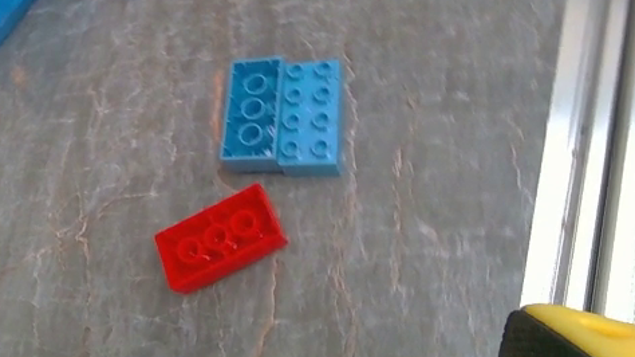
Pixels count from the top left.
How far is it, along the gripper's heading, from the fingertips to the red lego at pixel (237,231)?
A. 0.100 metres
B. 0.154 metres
B.

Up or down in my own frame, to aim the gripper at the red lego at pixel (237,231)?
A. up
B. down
B.

